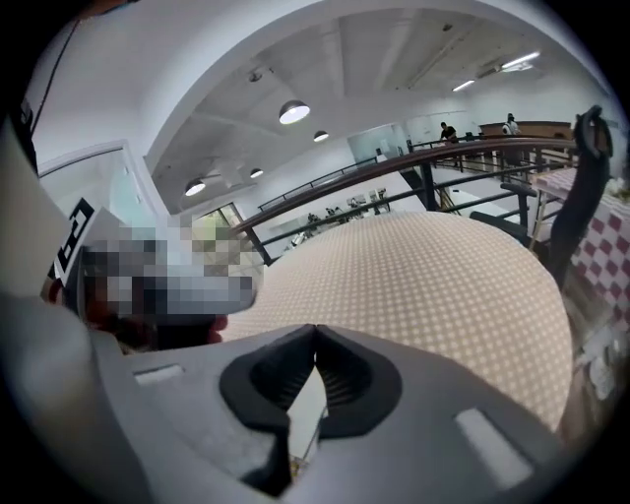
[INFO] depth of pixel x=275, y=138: 18 feet
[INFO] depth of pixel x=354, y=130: 19 feet
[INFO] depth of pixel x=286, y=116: 7 feet
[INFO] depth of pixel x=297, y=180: 24 feet
